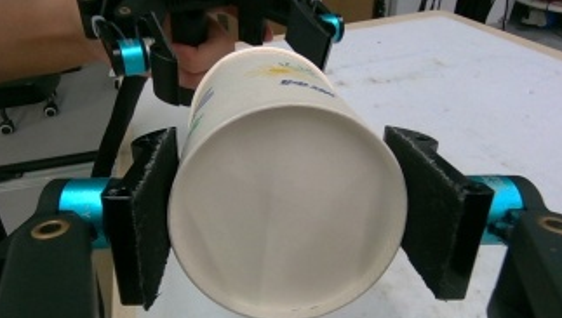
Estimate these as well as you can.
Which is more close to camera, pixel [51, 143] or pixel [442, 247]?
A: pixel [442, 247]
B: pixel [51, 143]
A
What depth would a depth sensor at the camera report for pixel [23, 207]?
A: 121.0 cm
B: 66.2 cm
A
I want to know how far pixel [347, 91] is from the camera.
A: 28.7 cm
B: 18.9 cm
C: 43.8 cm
C
